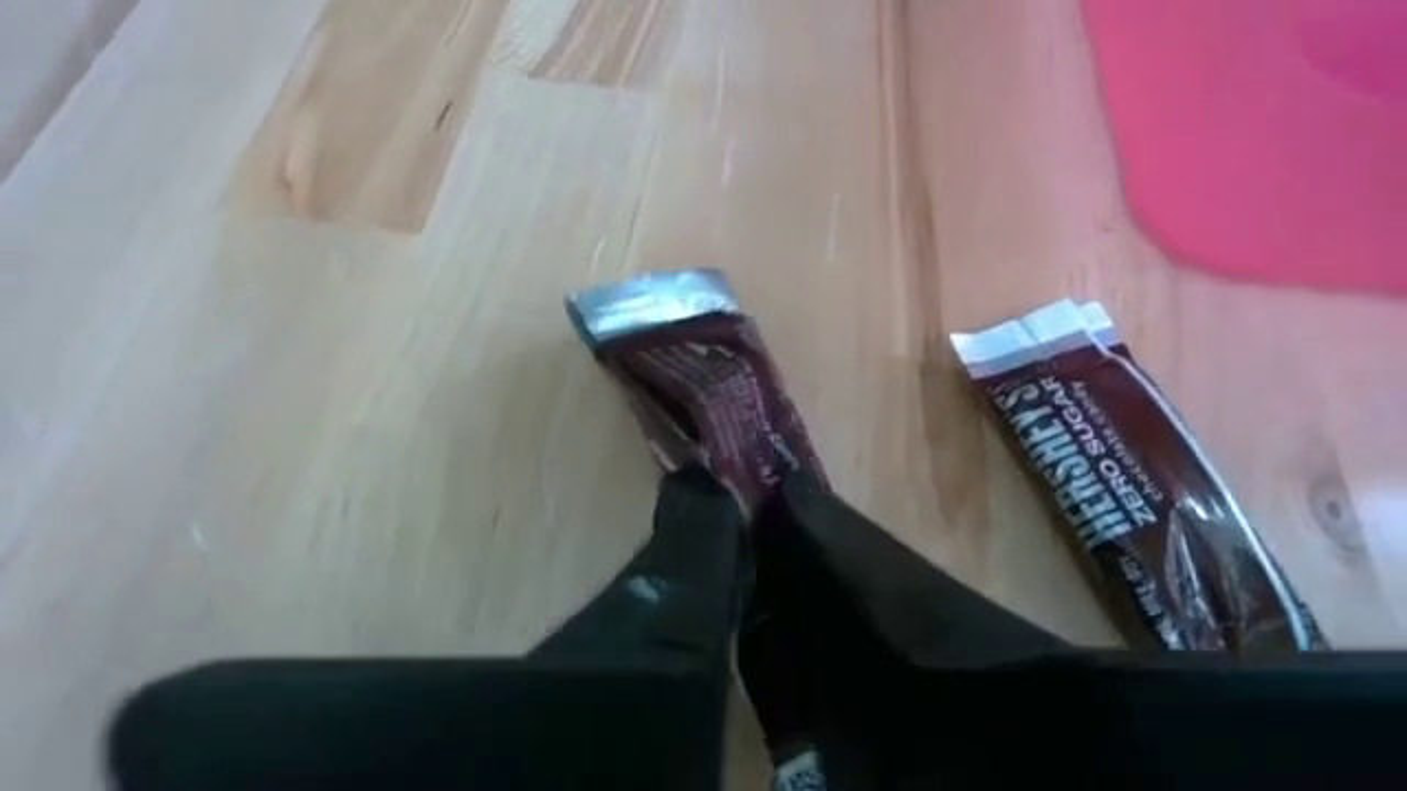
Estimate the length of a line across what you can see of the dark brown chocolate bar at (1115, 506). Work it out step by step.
True size ≈ 2.6 cm
Edges: (1069, 538), (1201, 450)
Size in pixels = sqrt((1201 - 1069)^2 + (538 - 450)^2) = 159 px
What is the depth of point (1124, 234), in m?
0.150
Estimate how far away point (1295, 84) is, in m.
0.174
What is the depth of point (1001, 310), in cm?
14.0
